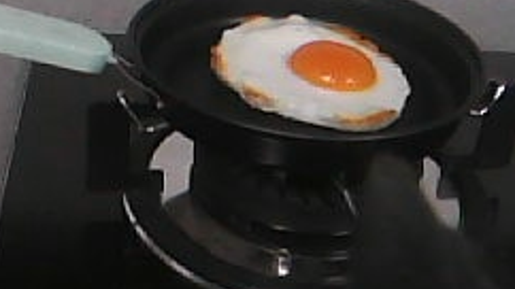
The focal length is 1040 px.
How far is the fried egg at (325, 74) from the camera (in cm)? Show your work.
True span ≈ 9.4 cm
Opposite edges: (214, 45), (408, 96)
Span in the image = √((408 - 214)² + (96 - 45)²) = 201 px
Depth = focal length · true span / span in the image = 1040 · 9.4 / 201 = 48.6 cm
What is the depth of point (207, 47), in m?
0.513
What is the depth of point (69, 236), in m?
0.483
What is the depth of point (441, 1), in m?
0.745
